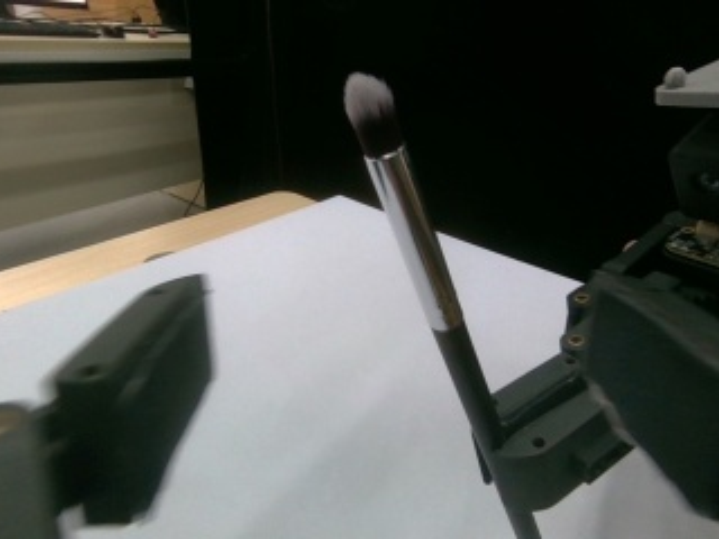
Determine the distance from the brush at <414, 236> to the point at <84, 477>.
6.3 cm

how far away is the point at <111, 135> from the point at <257, 99>
51.5 cm

depth of the brush at <414, 236>
8.9 cm

Measure how far the point at <580, 450> and the point at <648, 84> are from each other.
85.9 cm

From this vantage point, how far off is the point at <108, 304>?
38.1 cm

